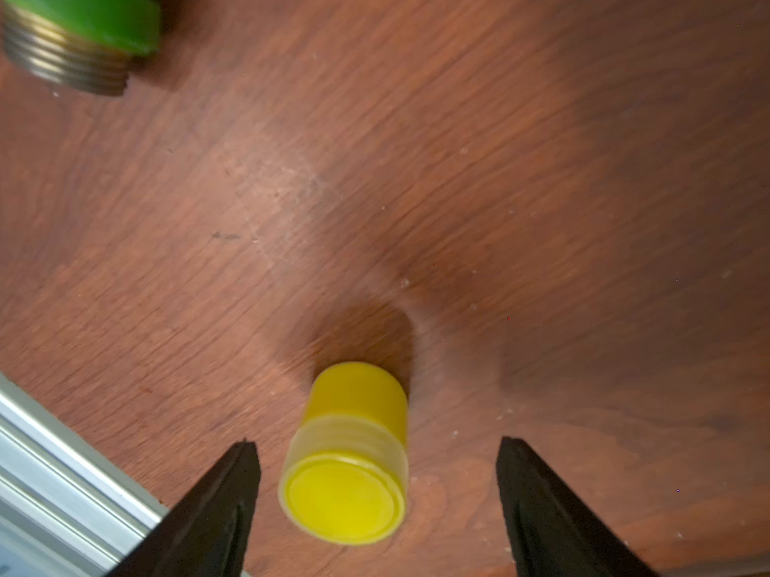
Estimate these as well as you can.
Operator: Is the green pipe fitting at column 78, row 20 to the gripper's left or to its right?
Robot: Left.
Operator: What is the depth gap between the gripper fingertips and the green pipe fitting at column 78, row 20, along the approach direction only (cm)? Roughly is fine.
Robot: 1 cm.
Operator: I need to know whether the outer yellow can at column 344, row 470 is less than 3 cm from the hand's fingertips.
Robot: Yes.
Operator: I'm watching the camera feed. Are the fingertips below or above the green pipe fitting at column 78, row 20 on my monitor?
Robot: Below.
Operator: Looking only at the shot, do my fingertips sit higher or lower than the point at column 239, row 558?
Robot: Higher.
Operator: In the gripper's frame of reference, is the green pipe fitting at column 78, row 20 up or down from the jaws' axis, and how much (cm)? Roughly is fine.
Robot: Up 10 cm.
